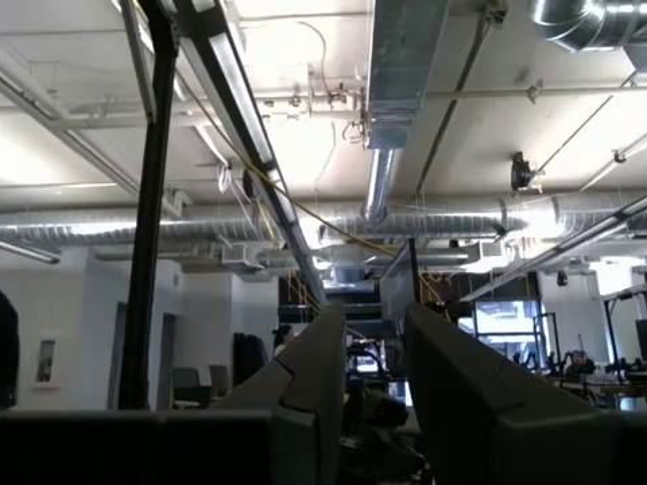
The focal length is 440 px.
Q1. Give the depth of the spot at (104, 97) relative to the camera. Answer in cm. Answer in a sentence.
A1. I'd say 295 cm.

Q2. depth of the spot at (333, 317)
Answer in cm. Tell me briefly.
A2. Around 9 cm.

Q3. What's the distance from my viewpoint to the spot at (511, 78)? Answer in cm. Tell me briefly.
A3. Estimated at 279 cm.

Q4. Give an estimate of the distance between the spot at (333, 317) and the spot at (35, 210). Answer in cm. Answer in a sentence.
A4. My estimate is 513 cm.

